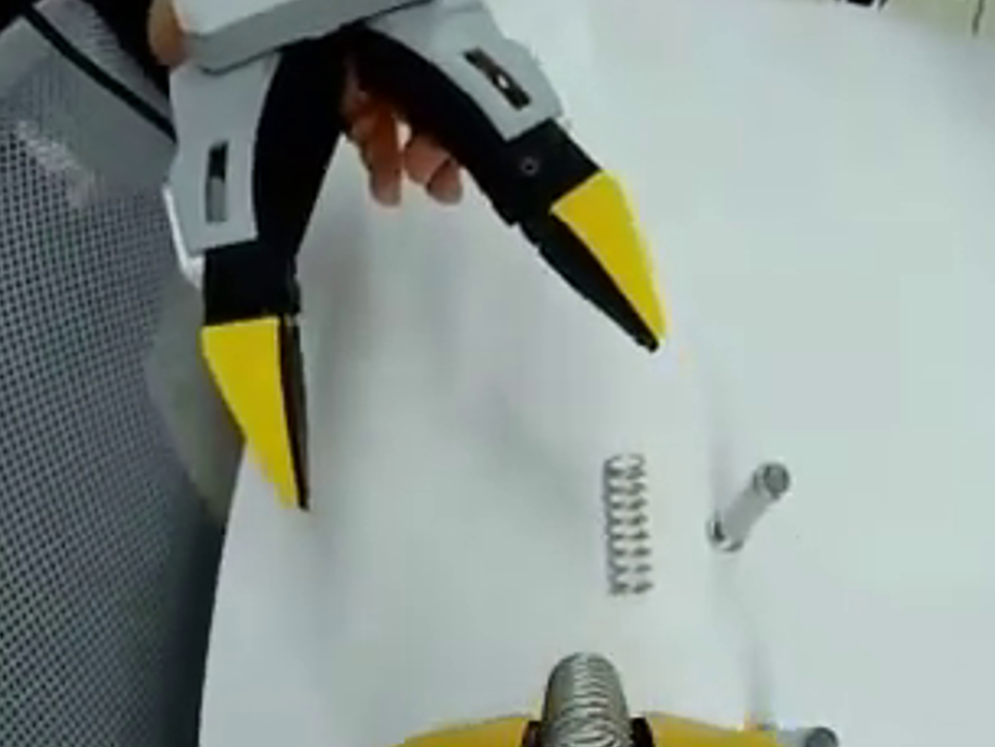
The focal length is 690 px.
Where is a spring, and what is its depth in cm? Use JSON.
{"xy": [624, 477], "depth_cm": 26.5}
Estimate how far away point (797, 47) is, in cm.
42.1
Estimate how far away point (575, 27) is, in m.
0.414
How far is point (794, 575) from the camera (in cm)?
25.2
